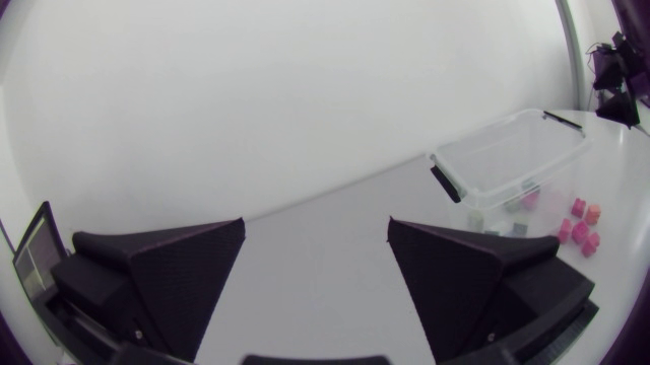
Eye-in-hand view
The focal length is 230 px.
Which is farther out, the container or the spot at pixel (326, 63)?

spot at pixel (326, 63)

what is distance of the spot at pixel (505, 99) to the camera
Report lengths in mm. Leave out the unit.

641

